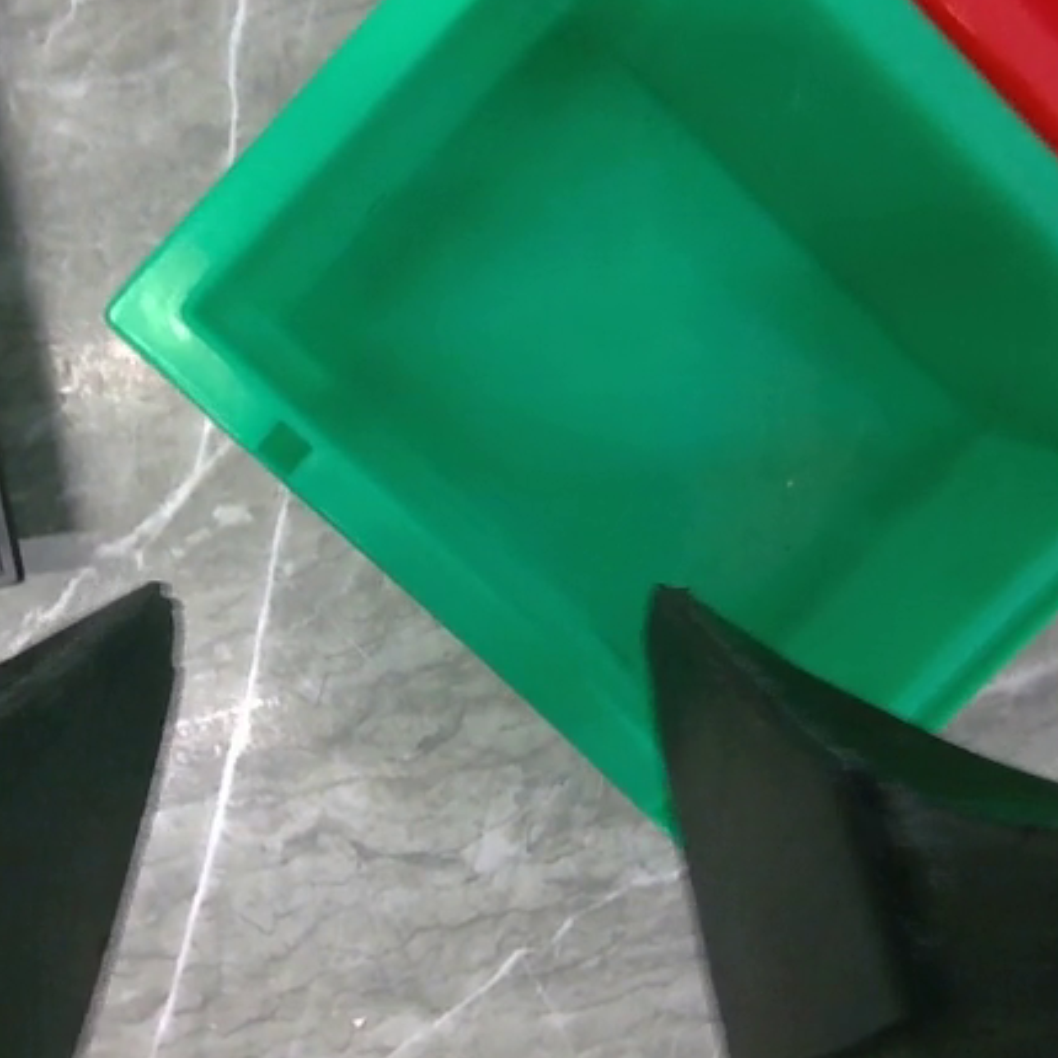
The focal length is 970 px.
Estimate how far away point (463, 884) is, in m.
0.245
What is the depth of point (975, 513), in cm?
21.6
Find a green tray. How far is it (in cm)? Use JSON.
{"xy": [648, 264], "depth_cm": 22.6}
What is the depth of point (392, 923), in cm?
24.6
